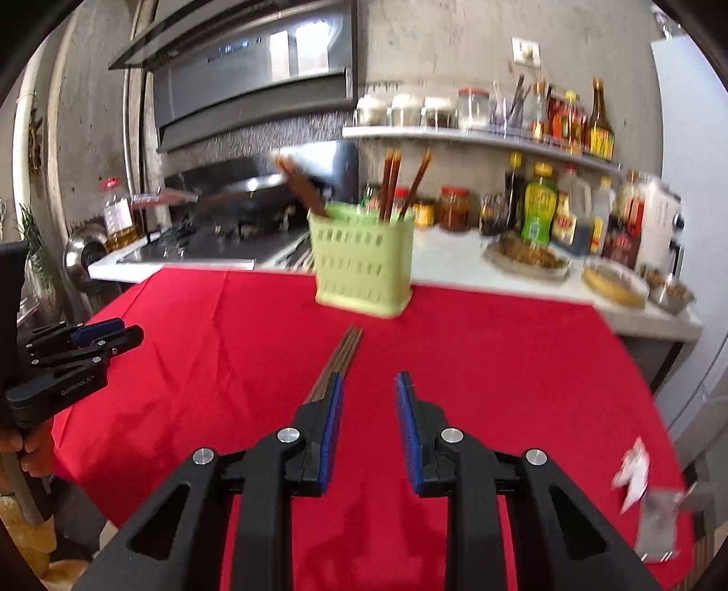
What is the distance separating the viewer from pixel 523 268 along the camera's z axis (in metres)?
0.50

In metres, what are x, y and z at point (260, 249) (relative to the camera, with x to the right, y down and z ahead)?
(-0.255, -0.115, 0.659)

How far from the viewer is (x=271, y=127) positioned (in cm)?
81.8

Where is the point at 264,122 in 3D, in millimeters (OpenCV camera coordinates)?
(-347, -608, 807)

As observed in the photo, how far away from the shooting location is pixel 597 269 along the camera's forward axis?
0.46 m

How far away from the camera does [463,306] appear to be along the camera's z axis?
41.5cm

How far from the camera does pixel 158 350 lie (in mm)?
331

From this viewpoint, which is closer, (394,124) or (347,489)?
(347,489)

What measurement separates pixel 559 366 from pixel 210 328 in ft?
1.59

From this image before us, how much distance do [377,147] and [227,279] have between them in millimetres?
588

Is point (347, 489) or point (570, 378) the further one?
point (570, 378)

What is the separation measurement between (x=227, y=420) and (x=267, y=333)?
0.15 meters

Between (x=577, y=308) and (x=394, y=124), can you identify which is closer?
(x=577, y=308)

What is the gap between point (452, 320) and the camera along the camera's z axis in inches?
15.10

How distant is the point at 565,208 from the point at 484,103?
14.53 inches

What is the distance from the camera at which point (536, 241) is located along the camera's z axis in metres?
0.71

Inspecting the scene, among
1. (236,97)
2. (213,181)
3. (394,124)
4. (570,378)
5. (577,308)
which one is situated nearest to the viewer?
(570,378)

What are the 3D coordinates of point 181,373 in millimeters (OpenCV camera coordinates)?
(-232, 96, 293)

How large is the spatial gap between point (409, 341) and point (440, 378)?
0.07 meters

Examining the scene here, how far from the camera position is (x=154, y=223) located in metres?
1.15

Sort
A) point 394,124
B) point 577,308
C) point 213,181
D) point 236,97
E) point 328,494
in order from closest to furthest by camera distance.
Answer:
1. point 328,494
2. point 577,308
3. point 394,124
4. point 236,97
5. point 213,181

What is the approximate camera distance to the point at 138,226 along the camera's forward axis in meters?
1.06

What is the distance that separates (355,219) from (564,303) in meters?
0.39
